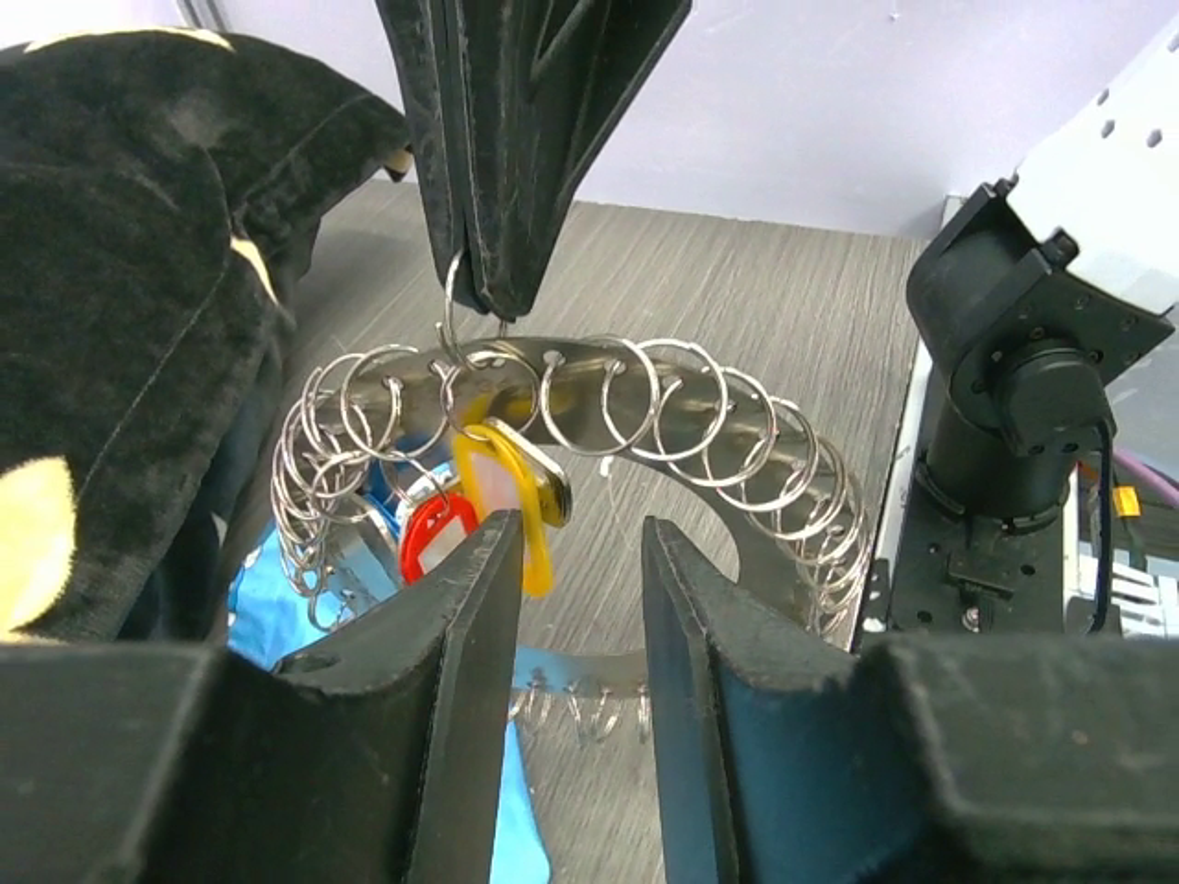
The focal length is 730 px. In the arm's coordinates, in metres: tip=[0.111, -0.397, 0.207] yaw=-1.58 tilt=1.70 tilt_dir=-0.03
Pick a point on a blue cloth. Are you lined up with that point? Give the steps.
Blue cloth: pixel (271, 627)
Going straight down, the gripper lands at: (579, 527)
Gap right in the image ≈ -0.165 m
Gap up in the image ≈ 0.087 m, after correcting for the viewing angle (in raw pixels, the point is below the landing spot)
Image right, in the arm's axes = (cos(yaw), sin(yaw)) = (cos(-1.58), sin(-1.58)) = (-0.009, -1.000)
Image up, in the arm's axes = (-sin(yaw), cos(yaw)) = (1.000, -0.009)
Move = gap right × image right + gap up × image up = -0.165 × (-0.009, -1.000) + 0.087 × (1.000, -0.009) = (0.088, 0.164) m
Target = tip + move = (0.111, -0.397) + (0.088, 0.164) = (0.199, -0.233) m
Distance to move = √(0.088² + 0.164²) = 0.186 m
Lined up (within 0.02 m)? 0.186 ≥ 0.02, so no
